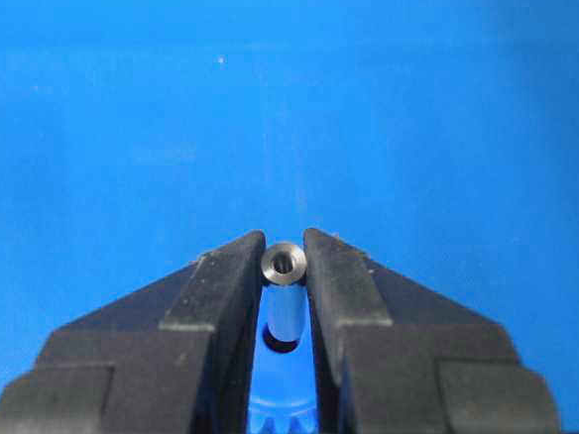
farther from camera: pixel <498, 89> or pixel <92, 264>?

pixel <498, 89>

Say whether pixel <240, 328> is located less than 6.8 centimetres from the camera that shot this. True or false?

false

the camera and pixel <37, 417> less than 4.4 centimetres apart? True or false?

false

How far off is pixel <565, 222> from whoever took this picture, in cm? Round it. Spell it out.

thirty centimetres

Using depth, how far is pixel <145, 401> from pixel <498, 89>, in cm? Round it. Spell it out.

thirty centimetres

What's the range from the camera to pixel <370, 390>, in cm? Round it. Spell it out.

eight centimetres

